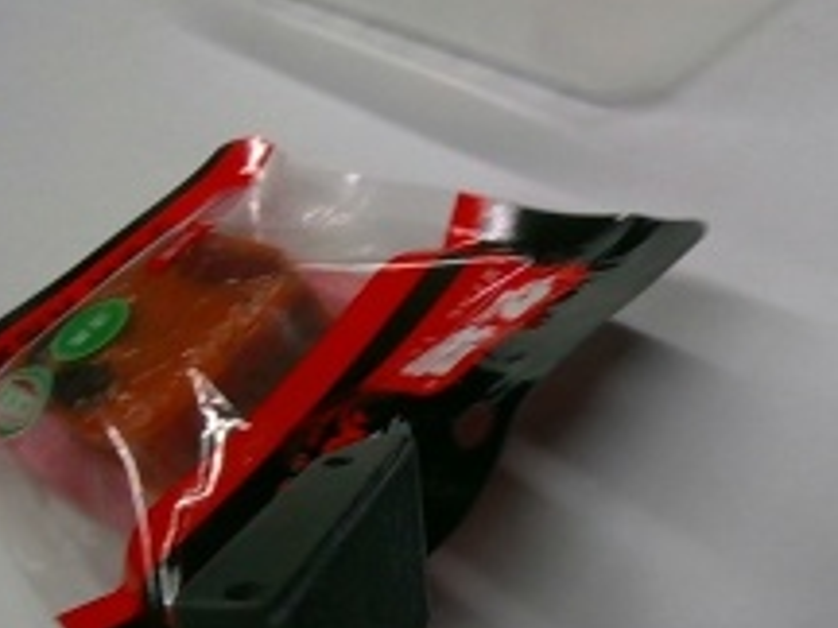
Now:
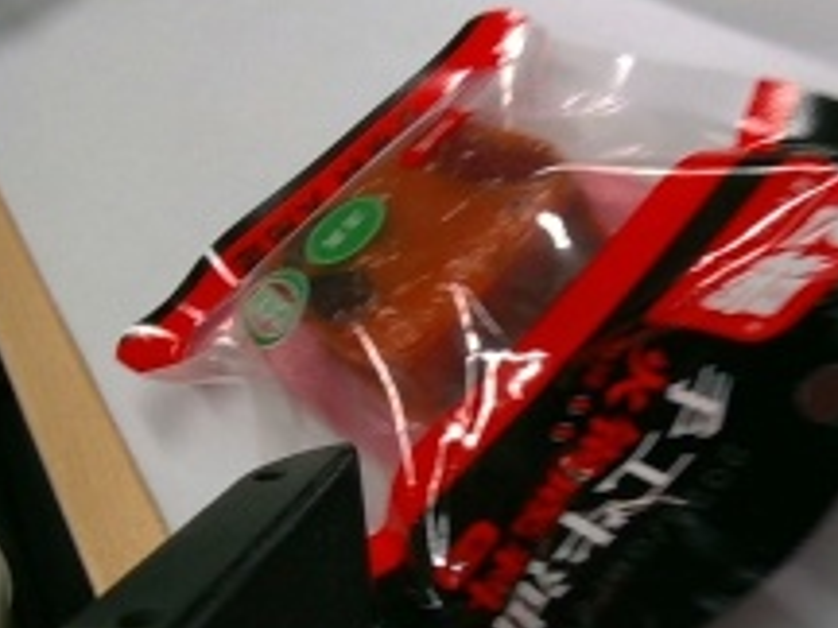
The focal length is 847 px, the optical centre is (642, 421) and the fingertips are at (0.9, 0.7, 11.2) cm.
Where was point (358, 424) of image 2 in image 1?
[99, 498]
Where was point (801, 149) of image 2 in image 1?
[495, 247]
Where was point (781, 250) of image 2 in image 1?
[467, 325]
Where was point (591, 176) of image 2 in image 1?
[316, 273]
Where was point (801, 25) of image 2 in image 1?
[516, 150]
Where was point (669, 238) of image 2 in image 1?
[381, 322]
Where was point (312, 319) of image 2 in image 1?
[54, 409]
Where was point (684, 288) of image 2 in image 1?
[392, 362]
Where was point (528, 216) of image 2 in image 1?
[259, 309]
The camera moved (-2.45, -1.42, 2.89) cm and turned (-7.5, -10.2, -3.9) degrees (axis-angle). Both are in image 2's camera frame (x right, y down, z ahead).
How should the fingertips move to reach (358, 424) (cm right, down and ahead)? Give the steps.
Match in image 1: (99, 498)
Lens distortion: small
Corrected for the turn = (99, 498) rotated by (7.5, 10.2, 3.9) degrees = (292, 356)
Shift in y = 356 - 424 = -68 px
Pixels from centre = 356 - 421 = -65 px
Depth = (focal length * move down - pixels from centre * move ahead) / shift = (847 * (-1.42) - (-65) * 2.89) / (-68) = (-1202.74 - (-187.85)) / (-68) = -1014.89 / (-68) = 14.9 cm
Right of the camera = (x - centre x) * depth / focal length = (358 - 642) * 14.9 / 847 = -5.0 cm
Down from the camera = (y - centre y) * depth / focal length = (424 - 421) * 14.9 / 847 = 0.1 cm
From the fingertips = (right, down, depth) - fingertips = (-5.0, 0.1, 14.9) - (0.9, 0.7, 11.2) = (-5.9, -0.6, 3.7) cm
Would closing now pinch that exact spot? no
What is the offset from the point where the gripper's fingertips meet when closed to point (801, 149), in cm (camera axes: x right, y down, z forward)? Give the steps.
Match in image 1: (495, 247)
Lens distortion: small
Corrected for the turn = (495, 247) rotated by (7.5, 10.2, 3.9) degrees = (661, 126)
Shift in x = 661 - 801 = -140 px
Pixels from centre = 661 - 642 = 19 px
Depth = (focal length * move right - pixels from centre * move ahead) / shift = (847 * (-2.45) - 19 * 2.89) / (-140) = (-2075.15 - 54.91) / (-140) = -2130.06 / (-140) = 15.2 cm
Right of the camera = (x - centre x) * depth / focal length = (801 - 642) * 15.2 / 847 = 2.9 cm
Down from the camera = (y - centre y) * depth / focal length = (149 - 421) * 15.2 / 847 = -4.9 cm
From the fingertips = (right, down, depth) - fingertips = (2.9, -4.9, 15.2) - (0.9, 0.7, 11.2) = (2.0, -5.6, 4.0) cm
Would closing now pinch that exact spot? no
